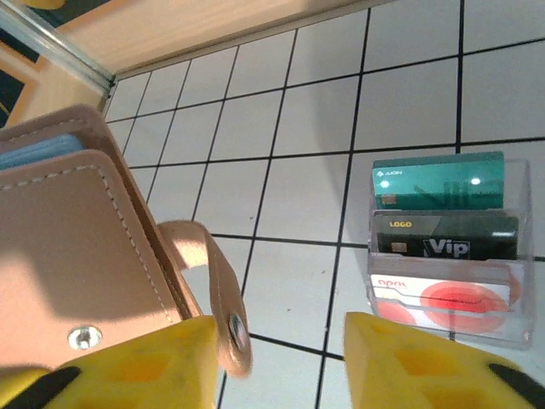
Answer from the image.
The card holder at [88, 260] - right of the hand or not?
No.
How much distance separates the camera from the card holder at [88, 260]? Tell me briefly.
Estimated at 0.085 meters.
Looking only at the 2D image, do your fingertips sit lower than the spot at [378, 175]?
Yes.
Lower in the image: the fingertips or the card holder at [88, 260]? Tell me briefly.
In the image, the fingertips appear lower than the card holder at [88, 260].
